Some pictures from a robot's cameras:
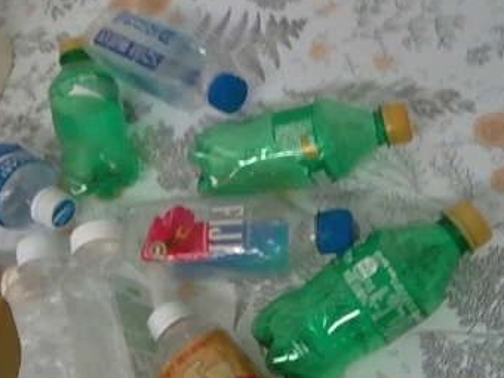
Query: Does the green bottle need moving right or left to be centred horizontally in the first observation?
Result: left
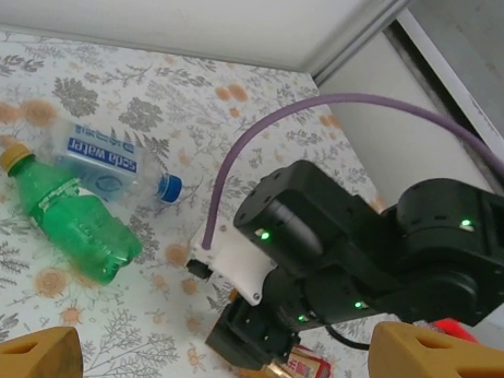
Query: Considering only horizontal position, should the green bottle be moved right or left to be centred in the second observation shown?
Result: right
